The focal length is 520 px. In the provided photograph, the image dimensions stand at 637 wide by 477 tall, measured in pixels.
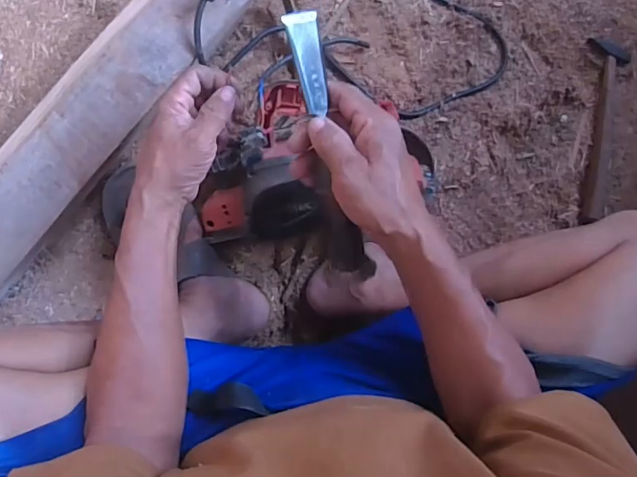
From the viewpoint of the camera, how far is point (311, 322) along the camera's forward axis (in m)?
0.687

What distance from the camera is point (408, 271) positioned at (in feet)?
1.323

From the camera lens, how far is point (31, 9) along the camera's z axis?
547 millimetres

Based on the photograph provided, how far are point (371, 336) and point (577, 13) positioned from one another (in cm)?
57.4

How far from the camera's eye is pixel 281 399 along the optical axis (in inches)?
17.50

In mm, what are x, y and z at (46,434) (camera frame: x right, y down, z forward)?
(-219, 180, 376)

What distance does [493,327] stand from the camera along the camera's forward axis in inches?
15.81

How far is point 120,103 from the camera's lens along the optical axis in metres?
0.513

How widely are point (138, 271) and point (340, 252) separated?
0.174 metres

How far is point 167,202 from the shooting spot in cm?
42.4

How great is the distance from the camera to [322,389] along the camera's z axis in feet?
1.526

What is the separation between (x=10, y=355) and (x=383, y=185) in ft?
1.145

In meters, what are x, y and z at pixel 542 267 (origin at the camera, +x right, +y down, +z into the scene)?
(0.222, 0.036, 0.475)

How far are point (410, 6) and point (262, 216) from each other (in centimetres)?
35.1

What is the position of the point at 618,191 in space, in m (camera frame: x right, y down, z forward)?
(0.491, -0.050, 0.731)

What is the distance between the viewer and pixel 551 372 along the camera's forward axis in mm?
439

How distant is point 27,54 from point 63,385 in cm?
42.2
